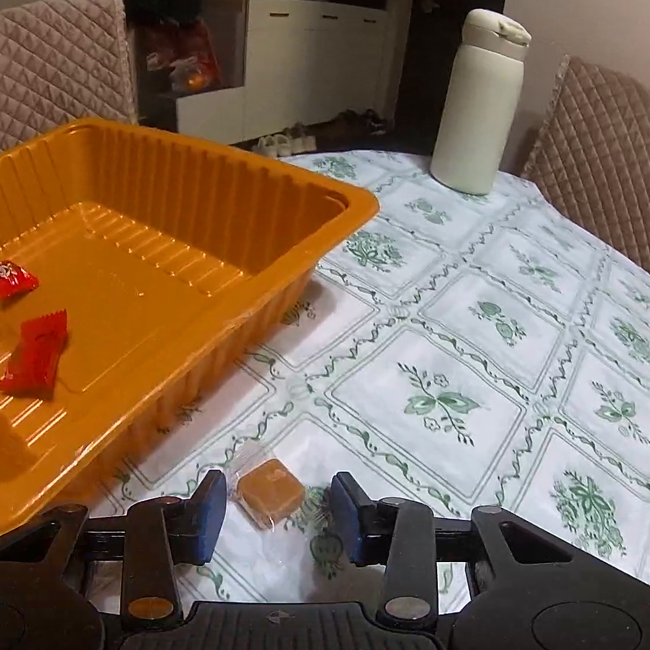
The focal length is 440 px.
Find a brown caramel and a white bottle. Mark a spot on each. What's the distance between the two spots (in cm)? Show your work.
Brown caramel: pixel (270, 490), depth: about 16.3 cm
White bottle: pixel (479, 101), depth: about 30.5 cm
Gap in the image plane: about 34.3 cm
Depth gap = 30.5 - 16.3 = 14.2 cm
Total distance = sqrt(gap in the image plane^2 + depth gap^2) = sqrt(34.3^2 + 14.2^2) = 37.1 cm
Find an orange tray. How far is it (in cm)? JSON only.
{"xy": [163, 218], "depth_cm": 27.7}
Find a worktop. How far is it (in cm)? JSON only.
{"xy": [485, 353], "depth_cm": 22.8}
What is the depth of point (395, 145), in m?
2.44
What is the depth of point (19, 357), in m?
0.19
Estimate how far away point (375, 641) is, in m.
0.05
